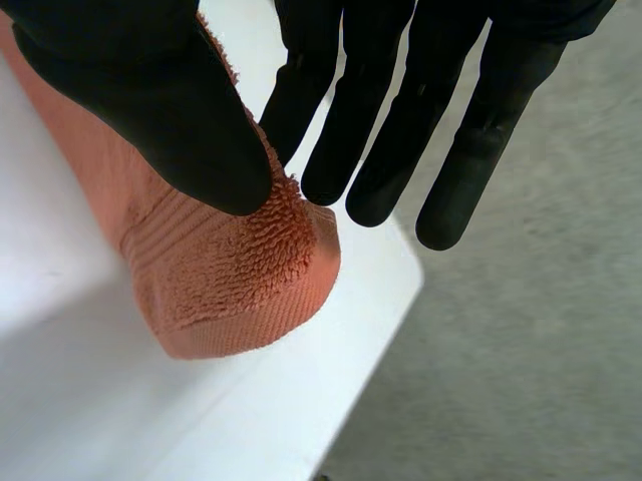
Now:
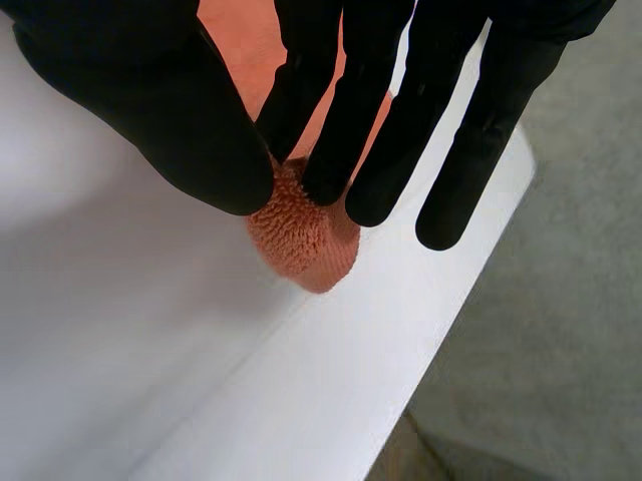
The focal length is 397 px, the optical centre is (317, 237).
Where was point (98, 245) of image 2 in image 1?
out of view
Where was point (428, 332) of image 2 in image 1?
[306, 451]
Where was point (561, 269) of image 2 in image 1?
[457, 364]
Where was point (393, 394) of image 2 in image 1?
out of view
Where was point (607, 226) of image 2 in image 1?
[486, 327]
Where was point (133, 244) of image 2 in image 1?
[15, 411]
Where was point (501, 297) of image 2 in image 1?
[411, 390]
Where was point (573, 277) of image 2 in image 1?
[467, 371]
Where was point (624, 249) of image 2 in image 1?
[502, 346]
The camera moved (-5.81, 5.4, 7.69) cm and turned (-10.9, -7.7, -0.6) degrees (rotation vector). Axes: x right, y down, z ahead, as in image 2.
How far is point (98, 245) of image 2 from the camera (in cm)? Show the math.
Match in image 1: out of view, so can't triangulate
Depth ≈ 20.0 cm
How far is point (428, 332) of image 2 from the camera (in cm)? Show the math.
Match in image 1: (306, 451)
Lens distortion: small
Corrected for the turn = (306, 451) rotated by (10.9, 7.7, 0.6) degrees = (357, 362)
Parallax in x = 357 - 428 = -71 px
Pixels from centre = 357 - 317 = 40 px
Depth = (focal length × move right - pixels from centre × move ahead) / parallax = (397 × (-5.81) - 40 × 7.69) / (-71) = (-2306.57 - 307.6) / (-71) = -2614.17 / (-71) = 36.8 cm
